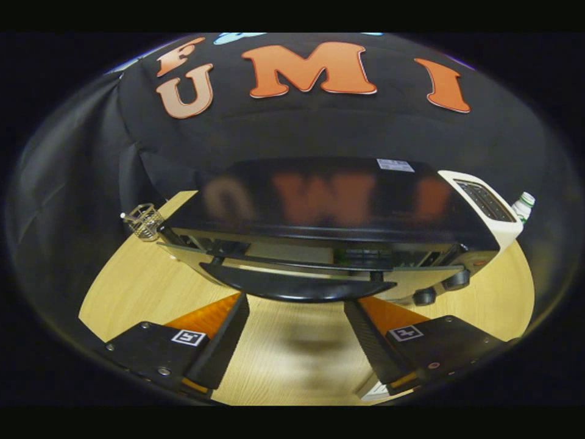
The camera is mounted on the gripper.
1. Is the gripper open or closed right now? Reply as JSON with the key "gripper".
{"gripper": "open"}
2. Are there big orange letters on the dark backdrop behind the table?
Yes, there are.
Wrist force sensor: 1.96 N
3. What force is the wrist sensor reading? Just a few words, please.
It reads 1.96 N.
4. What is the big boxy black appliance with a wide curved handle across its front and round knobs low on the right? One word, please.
Oven
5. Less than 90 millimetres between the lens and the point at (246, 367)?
No
